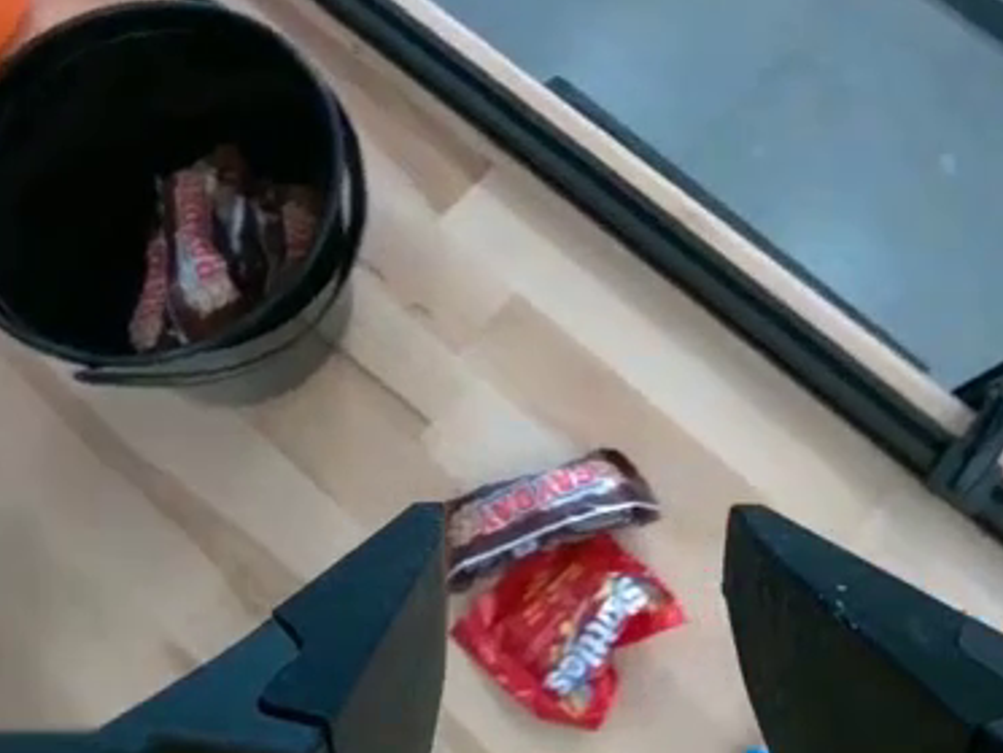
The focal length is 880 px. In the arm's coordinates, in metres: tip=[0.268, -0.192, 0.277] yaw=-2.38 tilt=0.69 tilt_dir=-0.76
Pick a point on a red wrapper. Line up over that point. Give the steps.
Red wrapper: pixel (575, 603)
Where the gripper would land: (578, 656)
Gap right in the picture ≈ -0.001 m
Gap up in the picture ≈ 0.023 m
Picture right, in the arm's axes = (cos(yaw), sin(yaw)) = (cos(-2.38), sin(-2.38)) = (-0.724, -0.690)
Picture up, in the arm's axes = (-sin(yaw), cos(yaw)) = (0.690, -0.724)
Move = gap right * picture right + gap up * picture up = -0.001 * (-0.724, -0.690) + 0.023 * (0.690, -0.724) = (0.017, -0.016) m
Goal = tip + move = (0.268, -0.192) + (0.017, -0.016) = (0.285, -0.208) m
Length of the move = sqrt(0.017^2 + (-0.016)^2) = 0.023 m
Lined up to begin with (within 0.02 m)? 0.023 >= 0.02, so no
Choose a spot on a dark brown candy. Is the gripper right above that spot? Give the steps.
Dark brown candy: pixel (527, 514)
Where the gripper would land: (578, 656)
Gap right in the picture ≈ -0.021 m
Gap up in the picture ≈ 0.057 m
Picture right, in the arm's axes = (cos(yaw), sin(yaw)) = (cos(-2.38), sin(-2.38)) = (-0.724, -0.690)
Picture up, in the arm's axes = (-sin(yaw), cos(yaw)) = (0.690, -0.724)
Move = gap right * picture right + gap up * picture up = -0.021 * (-0.724, -0.690) + 0.057 * (0.690, -0.724) = (0.055, -0.027) m
Goal = tip + move = (0.268, -0.192) + (0.055, -0.027) = (0.323, -0.219) m
Length of the move = sqrt(0.055^2 + (-0.027)^2) = 0.061 m
Lined up (within 0.02 m)? 0.061 >= 0.02, so no
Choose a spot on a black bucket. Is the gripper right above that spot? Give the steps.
Black bucket: pixel (157, 82)
Where the gripper would land: (578, 656)
Gap right in the picture ≈ -0.172 m
Gap up in the picture ≈ 0.224 m
Picture right, in the arm's axes = (cos(yaw), sin(yaw)) = (cos(-2.38), sin(-2.38)) = (-0.724, -0.690)
Picture up, in the arm's axes = (-sin(yaw), cos(yaw)) = (0.690, -0.724)
Move = gap right * picture right + gap up * picture up = -0.172 * (-0.724, -0.690) + 0.224 * (0.690, -0.724) = (0.279, -0.043) m
Goal = tip + move = (0.268, -0.192) + (0.279, -0.043) = (0.547, -0.235) m
Length of the move = sqrt(0.279^2 + (-0.043)^2) = 0.282 m
Lined up (within 0.02 m)? 0.282 >= 0.02, so no
